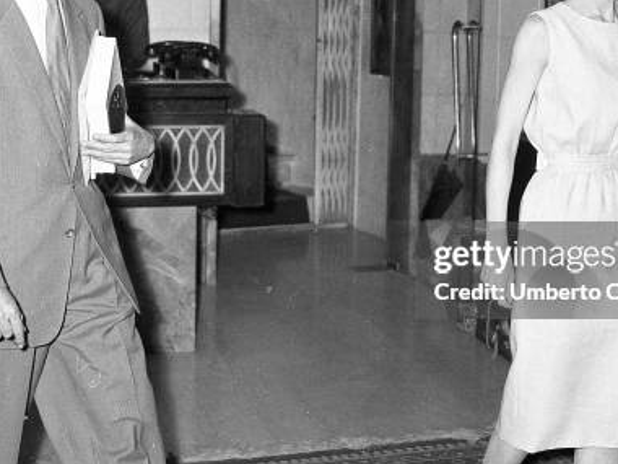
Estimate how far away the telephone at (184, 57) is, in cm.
557.8
